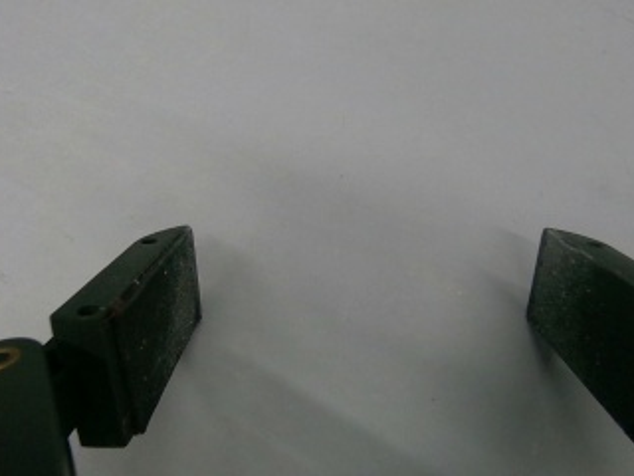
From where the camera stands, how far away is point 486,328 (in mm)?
104

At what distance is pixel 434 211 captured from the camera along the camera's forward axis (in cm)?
11.8

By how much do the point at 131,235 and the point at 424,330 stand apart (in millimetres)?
79

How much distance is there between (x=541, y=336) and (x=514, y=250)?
0.076 feet

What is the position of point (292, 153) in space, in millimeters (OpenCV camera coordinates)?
(-7, -25, 126)

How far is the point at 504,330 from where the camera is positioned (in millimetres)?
104

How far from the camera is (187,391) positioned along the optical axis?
0.318ft

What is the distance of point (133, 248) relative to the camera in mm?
81

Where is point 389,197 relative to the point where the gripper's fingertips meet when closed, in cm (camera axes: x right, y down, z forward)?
(0.9, -2.0, 0.8)

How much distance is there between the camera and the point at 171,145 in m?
0.127

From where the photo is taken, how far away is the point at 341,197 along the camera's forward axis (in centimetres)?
12.0

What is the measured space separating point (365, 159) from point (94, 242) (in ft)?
0.253

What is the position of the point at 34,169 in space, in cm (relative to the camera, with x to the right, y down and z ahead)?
(-8.0, -1.9, 12.3)

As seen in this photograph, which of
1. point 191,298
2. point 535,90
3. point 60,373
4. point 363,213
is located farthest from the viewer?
point 535,90

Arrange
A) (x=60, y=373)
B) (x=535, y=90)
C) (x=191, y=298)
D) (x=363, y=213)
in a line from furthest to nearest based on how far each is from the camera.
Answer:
1. (x=535, y=90)
2. (x=363, y=213)
3. (x=191, y=298)
4. (x=60, y=373)

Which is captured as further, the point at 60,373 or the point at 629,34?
the point at 629,34

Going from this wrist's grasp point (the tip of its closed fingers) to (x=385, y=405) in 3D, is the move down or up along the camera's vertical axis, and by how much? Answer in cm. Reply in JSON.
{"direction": "down", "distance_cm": 2.9}

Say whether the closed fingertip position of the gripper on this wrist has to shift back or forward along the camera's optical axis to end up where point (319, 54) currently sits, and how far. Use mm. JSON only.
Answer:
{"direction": "forward", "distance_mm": 32}

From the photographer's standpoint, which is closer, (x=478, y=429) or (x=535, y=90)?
(x=478, y=429)

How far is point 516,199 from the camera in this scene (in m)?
0.120

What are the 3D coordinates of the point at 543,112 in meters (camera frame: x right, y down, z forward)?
(0.072, -0.040, 0.134)

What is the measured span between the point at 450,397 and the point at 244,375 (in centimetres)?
4.7

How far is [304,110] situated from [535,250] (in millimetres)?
79

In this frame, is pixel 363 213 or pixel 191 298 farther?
pixel 363 213

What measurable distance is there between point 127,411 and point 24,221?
0.076 metres

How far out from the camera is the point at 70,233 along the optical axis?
11.4 centimetres

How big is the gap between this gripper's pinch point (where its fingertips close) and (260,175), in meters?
0.040
